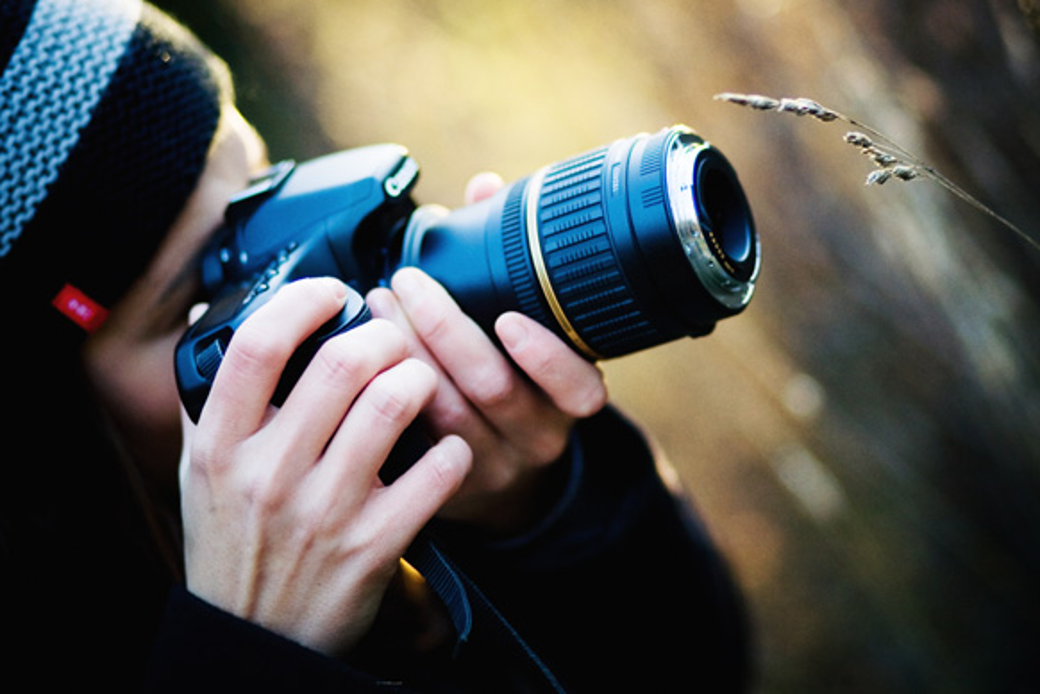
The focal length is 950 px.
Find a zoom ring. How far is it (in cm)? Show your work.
Location: (588, 260)
Edge pixels: (560, 163), (617, 353)
Apparent size = sqrt((617 - 560)^2 + (353 - 163)^2) = 198 px
Physical size ≈ 7.4 cm
Distance from the camera = focal length * physical size / apparent size = 950 * 7.4 / 198 = 35.5 cm
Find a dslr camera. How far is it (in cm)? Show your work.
Location: (497, 249)
Edge pixels: (202, 265), (754, 233)
Apparent size = sqrt((754 - 202)^2 + (265 - 233)^2) = 553 px
Physical size ≈ 21.0 cm
Distance from the camera = focal length * physical size / apparent size = 950 * 21.0 / 553 = 36.1 cm
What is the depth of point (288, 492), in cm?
31.5
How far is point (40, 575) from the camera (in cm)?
37.4
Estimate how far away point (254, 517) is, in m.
0.309
